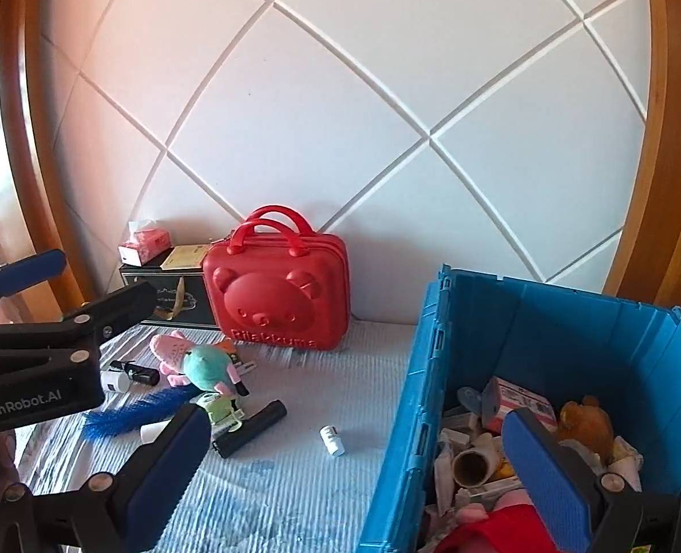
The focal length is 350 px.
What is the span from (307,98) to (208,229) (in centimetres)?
40.5

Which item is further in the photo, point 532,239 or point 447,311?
point 532,239

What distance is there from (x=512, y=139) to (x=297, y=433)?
0.690m

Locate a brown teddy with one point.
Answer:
[586,423]

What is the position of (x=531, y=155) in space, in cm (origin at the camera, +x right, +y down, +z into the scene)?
(37.2, -24.8, 59.5)

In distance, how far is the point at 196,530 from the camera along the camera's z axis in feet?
1.356

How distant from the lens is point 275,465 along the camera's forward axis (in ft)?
1.733

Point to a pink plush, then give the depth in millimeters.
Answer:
(168, 349), 623 millimeters

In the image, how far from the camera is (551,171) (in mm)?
599

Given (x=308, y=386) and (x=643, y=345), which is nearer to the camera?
(x=643, y=345)

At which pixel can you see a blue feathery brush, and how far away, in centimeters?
(137, 414), 59.2 centimeters

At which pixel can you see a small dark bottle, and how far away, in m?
[137,374], 0.675 m

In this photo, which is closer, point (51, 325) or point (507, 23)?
point (51, 325)

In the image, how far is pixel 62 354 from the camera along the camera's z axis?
8.9 centimetres

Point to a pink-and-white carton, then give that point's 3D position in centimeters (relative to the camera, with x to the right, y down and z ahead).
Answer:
(517, 397), at (27.3, 18.3, 46.9)

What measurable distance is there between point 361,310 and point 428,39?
637 mm

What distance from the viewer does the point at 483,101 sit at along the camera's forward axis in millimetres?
567

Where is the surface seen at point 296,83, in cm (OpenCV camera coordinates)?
(-8.9, -38.6, 62.3)

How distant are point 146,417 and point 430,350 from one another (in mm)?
593

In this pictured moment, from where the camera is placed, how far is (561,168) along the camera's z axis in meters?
0.589

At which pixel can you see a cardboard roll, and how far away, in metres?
[468, 466], 0.334 metres

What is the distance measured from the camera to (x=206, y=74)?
0.636 metres

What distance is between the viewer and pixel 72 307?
971mm
